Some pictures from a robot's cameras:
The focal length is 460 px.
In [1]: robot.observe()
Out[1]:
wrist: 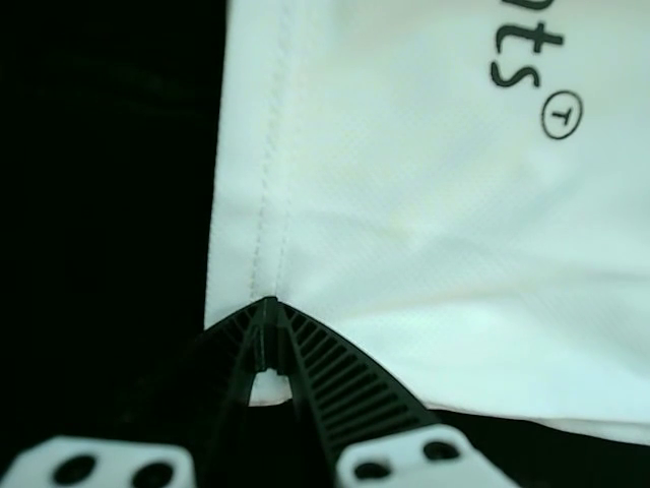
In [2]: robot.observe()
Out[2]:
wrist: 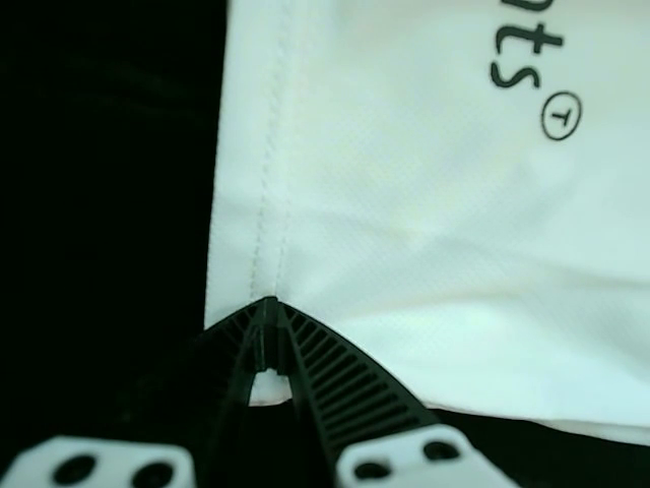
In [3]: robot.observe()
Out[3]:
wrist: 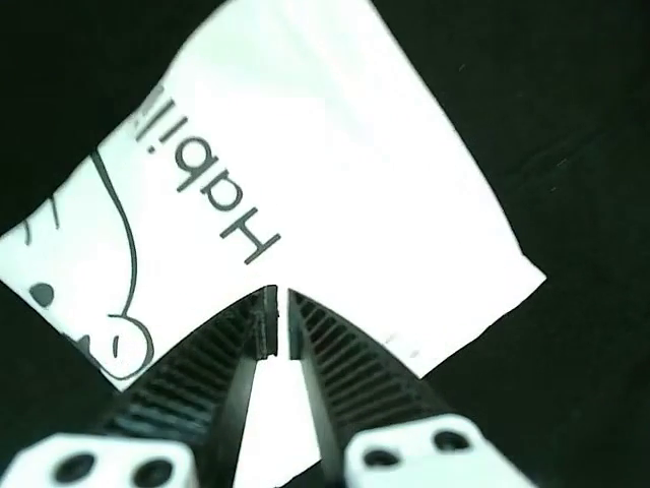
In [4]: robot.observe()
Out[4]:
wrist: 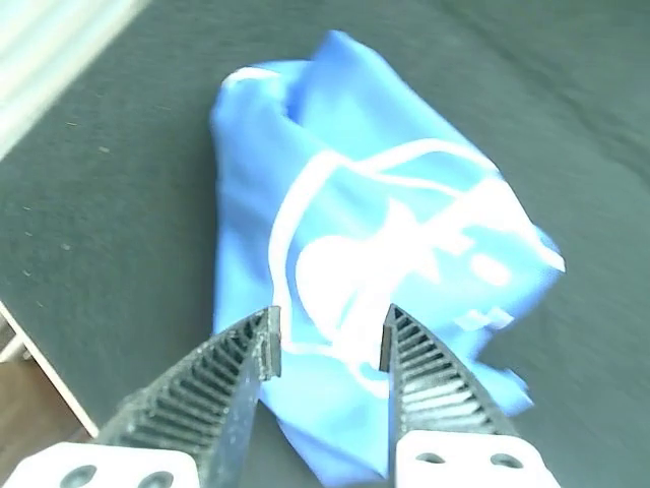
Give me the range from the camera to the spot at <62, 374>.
about 27.1 cm
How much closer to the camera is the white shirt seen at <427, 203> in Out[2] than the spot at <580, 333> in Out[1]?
2.2 cm
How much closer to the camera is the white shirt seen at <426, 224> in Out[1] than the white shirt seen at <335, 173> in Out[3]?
3.9 cm
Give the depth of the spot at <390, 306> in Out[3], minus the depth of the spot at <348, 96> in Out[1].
6.1 cm
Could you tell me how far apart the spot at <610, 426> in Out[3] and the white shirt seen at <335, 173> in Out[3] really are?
about 17.0 cm
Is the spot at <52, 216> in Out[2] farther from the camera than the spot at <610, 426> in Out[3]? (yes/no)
no
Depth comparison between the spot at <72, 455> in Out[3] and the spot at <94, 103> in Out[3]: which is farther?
the spot at <94, 103> in Out[3]
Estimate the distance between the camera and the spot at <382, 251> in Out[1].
about 14.6 cm
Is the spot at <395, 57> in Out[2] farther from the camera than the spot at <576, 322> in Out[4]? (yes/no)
no
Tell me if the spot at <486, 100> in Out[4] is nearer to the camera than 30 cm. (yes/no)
yes
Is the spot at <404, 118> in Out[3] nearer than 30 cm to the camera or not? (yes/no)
yes
